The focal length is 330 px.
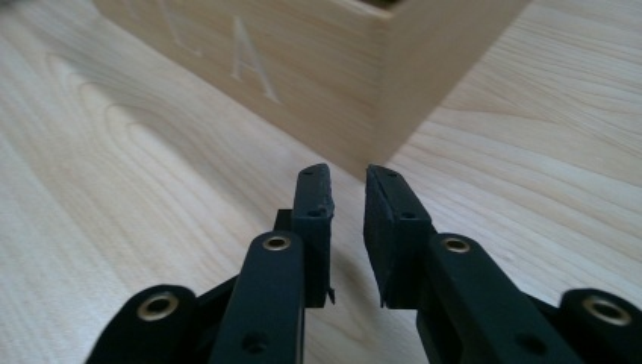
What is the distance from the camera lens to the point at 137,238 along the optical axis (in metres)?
0.132

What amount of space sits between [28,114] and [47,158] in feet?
0.131

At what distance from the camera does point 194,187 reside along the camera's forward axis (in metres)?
0.145

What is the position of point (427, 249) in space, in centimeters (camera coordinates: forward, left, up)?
(7.2, -2.3, -1.5)

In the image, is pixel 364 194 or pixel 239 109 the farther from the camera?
pixel 239 109

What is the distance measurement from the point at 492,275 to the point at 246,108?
142 millimetres

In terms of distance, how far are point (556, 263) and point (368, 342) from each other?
2.94 inches

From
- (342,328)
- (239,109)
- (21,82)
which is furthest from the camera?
(21,82)

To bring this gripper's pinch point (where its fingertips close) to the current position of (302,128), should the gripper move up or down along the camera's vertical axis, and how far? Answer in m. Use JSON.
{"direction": "up", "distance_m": 0.030}

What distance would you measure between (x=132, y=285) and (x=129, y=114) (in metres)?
0.095

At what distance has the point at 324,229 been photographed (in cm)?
7.5

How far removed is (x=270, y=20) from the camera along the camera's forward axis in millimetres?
110

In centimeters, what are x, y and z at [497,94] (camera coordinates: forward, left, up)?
(16.8, -9.1, 4.5)

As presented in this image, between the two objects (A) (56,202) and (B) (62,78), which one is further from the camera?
(B) (62,78)

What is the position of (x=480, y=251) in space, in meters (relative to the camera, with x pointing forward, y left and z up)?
(0.068, -0.033, -0.014)

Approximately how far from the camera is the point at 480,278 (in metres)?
0.060

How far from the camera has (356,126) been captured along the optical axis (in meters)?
0.119

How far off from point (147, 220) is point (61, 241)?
0.114 feet

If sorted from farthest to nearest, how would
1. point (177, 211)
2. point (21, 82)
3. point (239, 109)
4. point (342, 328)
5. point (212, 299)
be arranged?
1. point (21, 82)
2. point (239, 109)
3. point (177, 211)
4. point (342, 328)
5. point (212, 299)

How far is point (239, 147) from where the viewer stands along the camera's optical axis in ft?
0.513

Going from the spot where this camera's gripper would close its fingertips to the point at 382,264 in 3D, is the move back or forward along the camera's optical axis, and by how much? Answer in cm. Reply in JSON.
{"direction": "back", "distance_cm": 3.0}

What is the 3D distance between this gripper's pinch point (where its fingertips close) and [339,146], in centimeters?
3.1

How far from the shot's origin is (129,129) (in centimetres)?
16.7

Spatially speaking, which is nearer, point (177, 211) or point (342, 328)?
point (342, 328)

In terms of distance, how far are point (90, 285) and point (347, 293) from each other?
0.096m

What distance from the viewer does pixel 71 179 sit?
151 mm

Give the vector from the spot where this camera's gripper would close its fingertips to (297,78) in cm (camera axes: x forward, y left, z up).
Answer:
(1.0, 1.7, 4.5)
